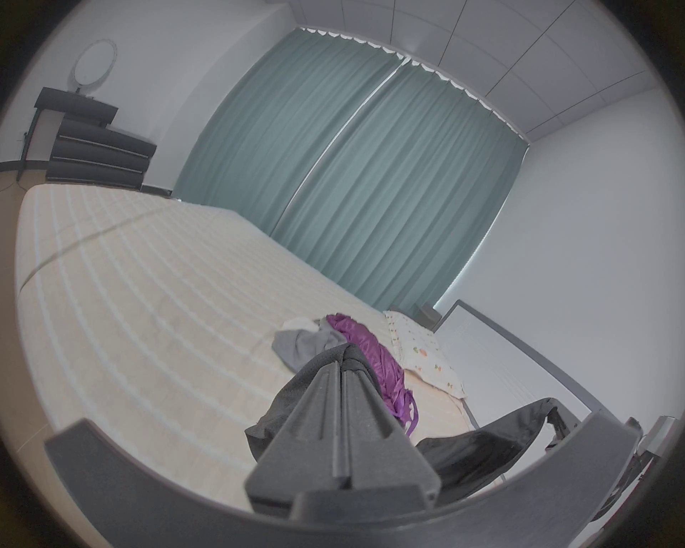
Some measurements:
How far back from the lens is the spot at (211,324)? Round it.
15 inches

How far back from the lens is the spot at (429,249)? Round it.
63 inches

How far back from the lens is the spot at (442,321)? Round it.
53 inches

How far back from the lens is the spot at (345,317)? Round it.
25 inches

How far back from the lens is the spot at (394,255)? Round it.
65 inches

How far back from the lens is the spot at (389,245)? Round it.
64 inches

